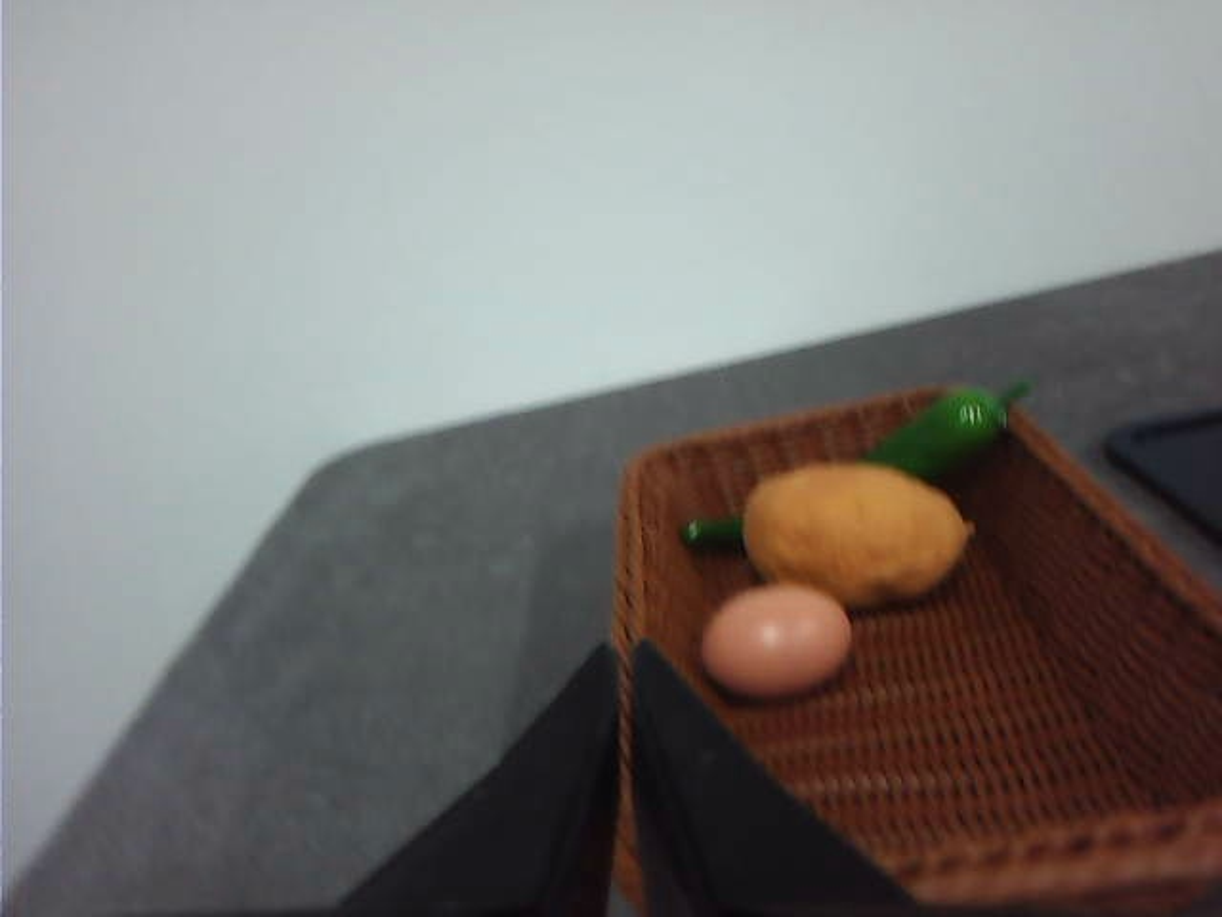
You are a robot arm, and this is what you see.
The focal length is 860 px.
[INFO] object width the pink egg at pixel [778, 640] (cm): 5.8
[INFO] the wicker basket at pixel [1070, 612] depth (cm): 33.3
